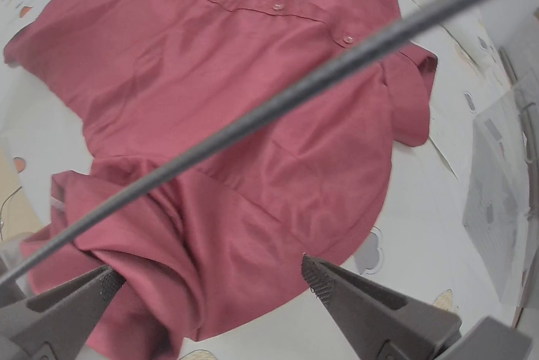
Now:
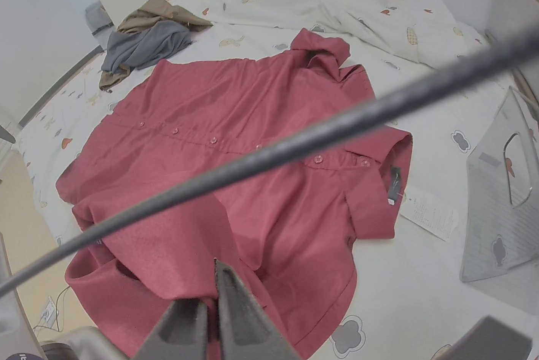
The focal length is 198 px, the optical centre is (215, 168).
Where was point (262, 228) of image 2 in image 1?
[284, 81]
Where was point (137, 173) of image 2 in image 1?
[107, 24]
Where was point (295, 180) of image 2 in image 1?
[320, 47]
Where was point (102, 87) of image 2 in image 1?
out of view
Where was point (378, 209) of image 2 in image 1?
[417, 104]
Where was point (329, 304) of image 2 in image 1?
[362, 198]
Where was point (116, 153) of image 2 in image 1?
[85, 6]
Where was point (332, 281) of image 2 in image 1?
[369, 167]
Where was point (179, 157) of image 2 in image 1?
[169, 8]
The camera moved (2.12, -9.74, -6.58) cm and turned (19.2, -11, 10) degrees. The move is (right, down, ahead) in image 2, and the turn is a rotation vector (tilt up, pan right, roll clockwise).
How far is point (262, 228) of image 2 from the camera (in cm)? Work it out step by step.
Match in image 1: (284, 81)
Lens distortion: too large to triangulate
Depth by eye ≈ 21.5 cm
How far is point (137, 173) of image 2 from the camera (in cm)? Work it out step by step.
Match in image 1: (107, 24)
Lens distortion: too large to triangulate
Depth by eye ≈ 35.4 cm
